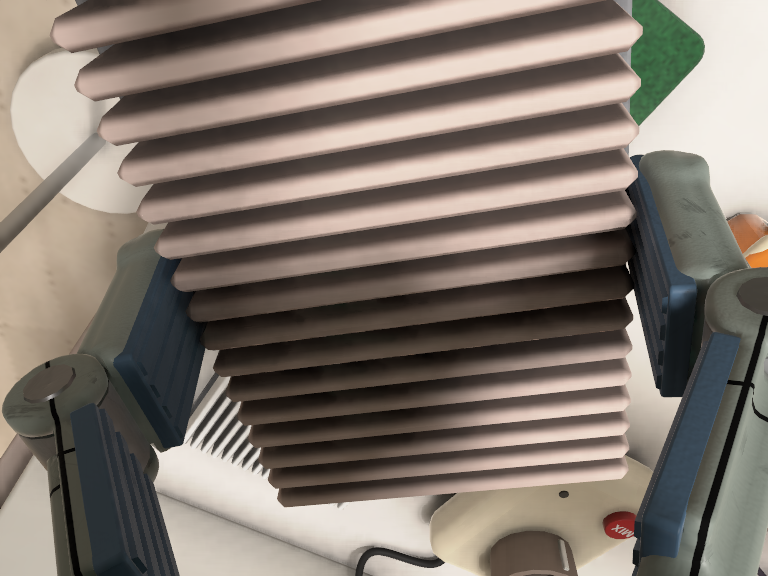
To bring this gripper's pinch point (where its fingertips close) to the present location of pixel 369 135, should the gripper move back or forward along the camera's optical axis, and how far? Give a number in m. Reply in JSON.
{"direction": "back", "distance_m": 0.029}

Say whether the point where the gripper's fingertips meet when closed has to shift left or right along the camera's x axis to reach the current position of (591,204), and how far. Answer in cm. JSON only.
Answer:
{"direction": "right", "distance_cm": 3.1}

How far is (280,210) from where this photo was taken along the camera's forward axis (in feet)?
0.37

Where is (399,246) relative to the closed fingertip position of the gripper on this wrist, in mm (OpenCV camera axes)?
(-1, -1, -16)

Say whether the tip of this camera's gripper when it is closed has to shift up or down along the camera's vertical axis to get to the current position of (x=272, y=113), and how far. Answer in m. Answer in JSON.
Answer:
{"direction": "up", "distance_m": 0.021}

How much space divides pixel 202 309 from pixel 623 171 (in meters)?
0.08

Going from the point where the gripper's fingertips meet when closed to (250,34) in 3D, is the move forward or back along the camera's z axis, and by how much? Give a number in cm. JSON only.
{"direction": "back", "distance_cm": 3.5}

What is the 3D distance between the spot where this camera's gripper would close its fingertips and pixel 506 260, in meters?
0.02

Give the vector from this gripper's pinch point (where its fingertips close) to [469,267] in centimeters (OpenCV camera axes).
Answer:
(1.2, 0.2, -1.3)

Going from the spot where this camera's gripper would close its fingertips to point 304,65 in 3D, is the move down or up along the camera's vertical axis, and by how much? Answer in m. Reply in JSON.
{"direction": "up", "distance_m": 0.029}

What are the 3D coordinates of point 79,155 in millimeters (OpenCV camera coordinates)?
(-492, -214, 1028)

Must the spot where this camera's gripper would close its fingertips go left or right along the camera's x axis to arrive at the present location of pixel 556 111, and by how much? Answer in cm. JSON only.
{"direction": "right", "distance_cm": 2.3}

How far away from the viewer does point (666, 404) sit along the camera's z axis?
0.40 meters

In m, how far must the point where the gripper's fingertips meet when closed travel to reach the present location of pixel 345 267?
0.02

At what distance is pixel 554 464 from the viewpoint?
0.483ft

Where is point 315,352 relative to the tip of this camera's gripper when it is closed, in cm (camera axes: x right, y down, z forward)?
(-1.7, 1.9, 0.0)

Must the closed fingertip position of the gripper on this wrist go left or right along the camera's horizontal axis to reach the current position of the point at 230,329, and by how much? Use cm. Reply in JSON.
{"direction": "left", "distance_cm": 3.4}

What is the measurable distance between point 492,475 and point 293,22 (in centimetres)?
10.7

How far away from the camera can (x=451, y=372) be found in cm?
12.7

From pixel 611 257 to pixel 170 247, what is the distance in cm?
7.7
